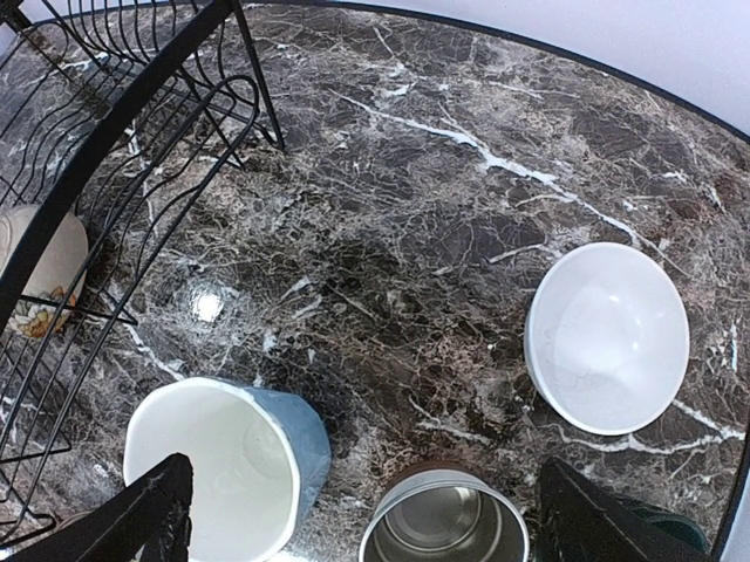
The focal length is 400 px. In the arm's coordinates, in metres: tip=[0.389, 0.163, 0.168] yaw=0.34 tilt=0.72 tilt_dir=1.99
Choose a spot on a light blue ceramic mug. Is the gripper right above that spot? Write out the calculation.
Light blue ceramic mug: pixel (256, 447)
Spot straight below the gripper: (385, 429)
Error right in the image ~ -0.082 m
Error up in the image ~ -0.012 m
Image right, in the arm's axes = (cos(yaw), sin(yaw)) = (cos(0.34), sin(0.34)) = (0.943, 0.333)
Image up, in the arm's axes = (-sin(yaw), cos(yaw)) = (-0.333, 0.943)
Move = error right * image right + error up * image up = -0.082 * (0.943, 0.333) + (-0.012) * (-0.333, 0.943) = (-0.073, -0.039) m
Goal = tip + move = (0.389, 0.163) + (-0.073, -0.039) = (0.316, 0.124) m
Distance to move = sqrt((-0.073)**2 + (-0.039)**2) = 0.083 m
Lined up (within 0.02 m)? 0.083 >= 0.02, so no
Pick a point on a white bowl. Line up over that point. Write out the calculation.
White bowl: pixel (607, 333)
Spot straight below the gripper: (385, 429)
Error right in the image ~ 0.152 m
Error up in the image ~ 0.054 m
Image right, in the arm's axes = (cos(yaw), sin(yaw)) = (cos(0.34), sin(0.34)) = (0.943, 0.333)
Image up, in the arm's axes = (-sin(yaw), cos(yaw)) = (-0.333, 0.943)
Move = error right * image right + error up * image up = 0.152 * (0.943, 0.333) + 0.054 * (-0.333, 0.943) = (0.125, 0.102) m
Goal = tip + move = (0.389, 0.163) + (0.125, 0.102) = (0.514, 0.265) m
Distance to move = sqrt(0.125**2 + 0.102**2) = 0.161 m
Lined up already (within 0.02 m)? 0.161 >= 0.02, so no
